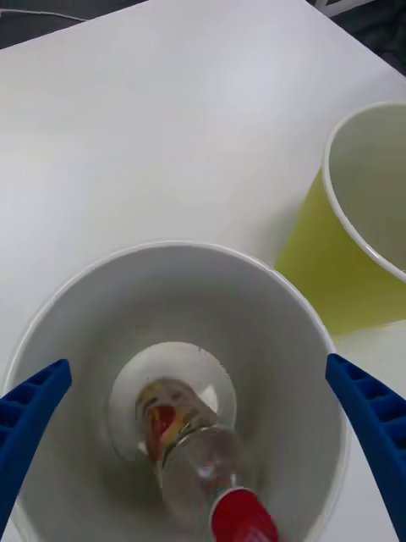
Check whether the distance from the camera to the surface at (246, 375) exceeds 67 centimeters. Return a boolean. False
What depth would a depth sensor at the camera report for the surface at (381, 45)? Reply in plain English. Around 218.1 centimeters.
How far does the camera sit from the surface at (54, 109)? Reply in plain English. About 55.2 centimeters from the camera.
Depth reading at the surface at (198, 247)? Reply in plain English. I'd estimate 23.8 centimeters.
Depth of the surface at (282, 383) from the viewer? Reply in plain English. I'd say 27.7 centimeters.
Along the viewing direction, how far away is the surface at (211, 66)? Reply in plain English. 62.7 centimeters from the camera.
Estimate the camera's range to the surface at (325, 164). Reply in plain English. The surface at (325, 164) sits about 27.5 centimeters away.
